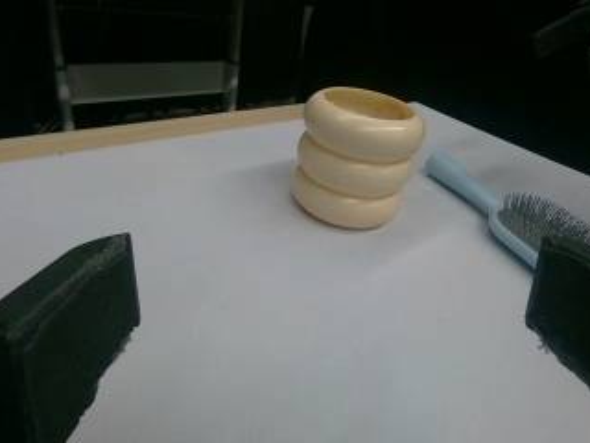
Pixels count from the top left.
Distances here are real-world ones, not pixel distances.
Input: What's the as-the-crow-flies distance from the point at [260, 45] to the point at [163, 207]? A rough figure will do.
Output: roughly 2.2 meters
Input: From the camera's point of view, which is nearer: the point at [163, 207] or the point at [260, 45]?
Output: Pretty sure it's the point at [163, 207].
Input: Which is nearer to the camera, would you say: the point at [323, 220] or the point at [48, 72]?
Output: The point at [323, 220].
Input: If I'm looking through this camera, how far away is the point at [6, 202]? A rough figure will do.
Output: It's about 0.3 meters away.
Input: Measure how far the point at [482, 96] and the point at [6, 202] are from each other. A rough figure will do.
Output: approx 1.4 meters
Input: Would the point at [312, 50] be more than 0.98 meters from the camera in this shot?
Output: Yes.
